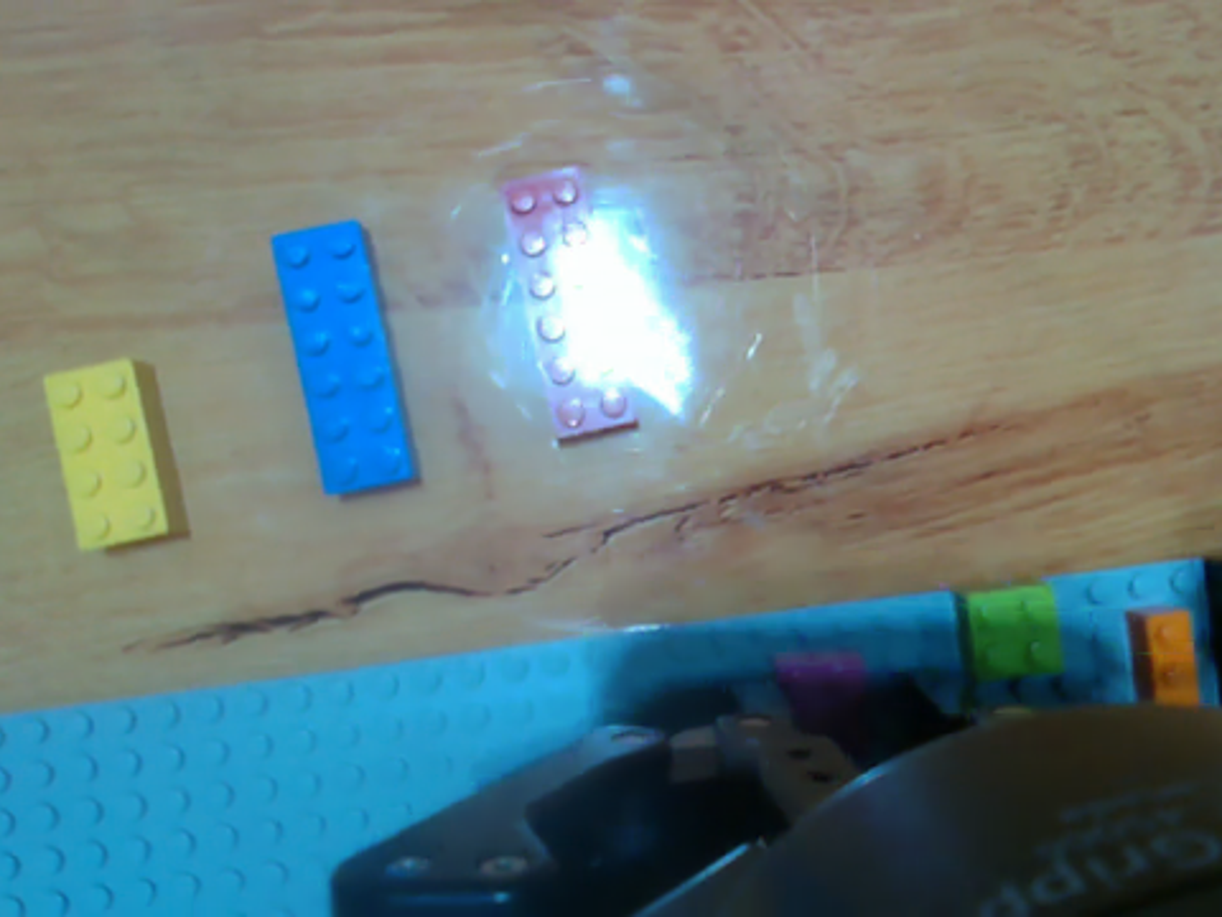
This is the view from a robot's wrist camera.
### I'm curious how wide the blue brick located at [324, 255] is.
roughly 16 mm

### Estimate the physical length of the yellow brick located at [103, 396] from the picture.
roughly 32 mm

